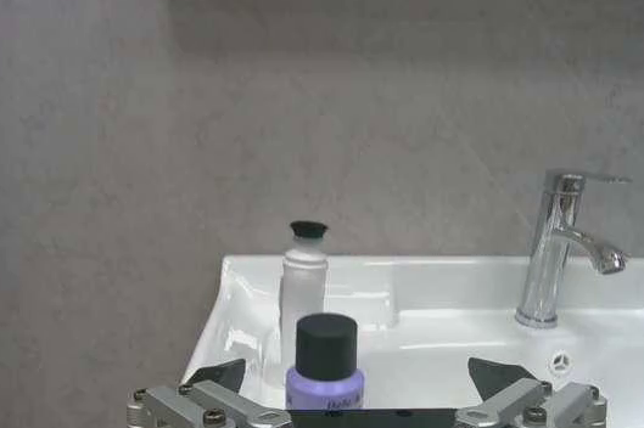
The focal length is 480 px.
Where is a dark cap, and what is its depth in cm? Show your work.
Location: (326, 336)
Opposite edges: (326, 313), (326, 379)
Apparent size = 379 - 313 = 66 px
Physical size ≈ 3.7 cm
Distance = focal length * physical size / apparent size = 480 * 3.7 / 66 = 26.9 cm
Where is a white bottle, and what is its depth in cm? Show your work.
Location: (304, 264)
Opposite edges: (278, 298), (323, 302)
Apparent size = sqrt((323 - 278)^2 + (302 - 298)^2) = 45 px
Physical size ≈ 3.9 cm
Distance = focal length * physical size / apparent size = 480 * 3.9 / 45 = 41.6 cm
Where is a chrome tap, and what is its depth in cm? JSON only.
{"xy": [554, 234], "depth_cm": 54.3}
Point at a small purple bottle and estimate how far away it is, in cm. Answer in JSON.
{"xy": [324, 379], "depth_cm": 25.0}
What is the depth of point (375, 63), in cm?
56.0
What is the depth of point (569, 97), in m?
0.592
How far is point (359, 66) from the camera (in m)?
0.558
